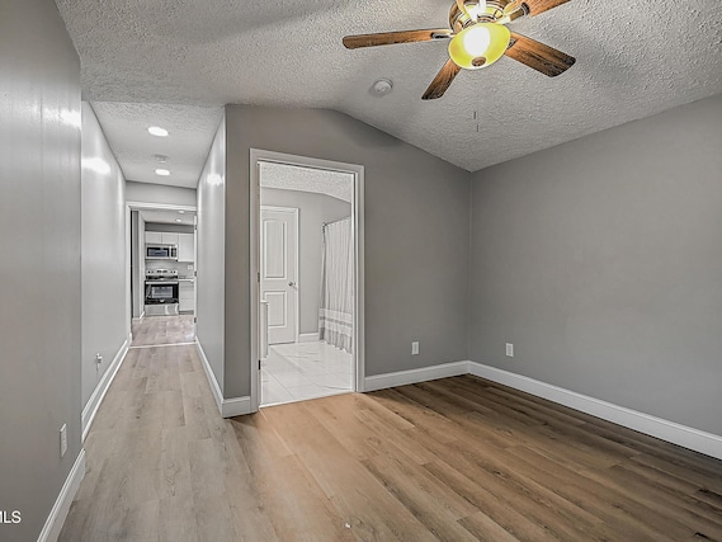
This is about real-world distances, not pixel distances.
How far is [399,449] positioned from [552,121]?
9.12 ft

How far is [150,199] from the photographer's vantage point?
5.87 m

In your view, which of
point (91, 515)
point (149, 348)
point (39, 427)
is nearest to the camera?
point (39, 427)

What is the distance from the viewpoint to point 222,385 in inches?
118

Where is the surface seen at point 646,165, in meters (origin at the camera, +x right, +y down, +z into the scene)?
(2.11, -0.78, 2.73)

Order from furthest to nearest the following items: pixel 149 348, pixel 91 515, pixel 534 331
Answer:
pixel 149 348
pixel 534 331
pixel 91 515

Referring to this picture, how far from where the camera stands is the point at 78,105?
217 cm

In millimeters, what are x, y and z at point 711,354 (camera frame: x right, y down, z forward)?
(2280, 545, 2403)

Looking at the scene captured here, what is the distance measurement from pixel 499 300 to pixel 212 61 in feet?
10.8

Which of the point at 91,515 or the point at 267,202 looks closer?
the point at 91,515

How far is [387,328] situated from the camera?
3.70 meters

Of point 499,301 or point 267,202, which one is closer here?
point 499,301

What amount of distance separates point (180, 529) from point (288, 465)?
27.0 inches

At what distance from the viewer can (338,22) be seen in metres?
2.11

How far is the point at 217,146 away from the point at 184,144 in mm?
795

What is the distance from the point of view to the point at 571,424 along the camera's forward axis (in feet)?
9.39

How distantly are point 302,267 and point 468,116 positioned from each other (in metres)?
3.72

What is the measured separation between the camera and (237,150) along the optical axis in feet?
9.99

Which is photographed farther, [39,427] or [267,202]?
[267,202]

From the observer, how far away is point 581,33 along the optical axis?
209 cm

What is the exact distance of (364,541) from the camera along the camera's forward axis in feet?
5.37

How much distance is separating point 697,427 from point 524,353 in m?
1.34

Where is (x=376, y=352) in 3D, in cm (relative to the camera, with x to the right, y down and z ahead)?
(15, 80, 364)
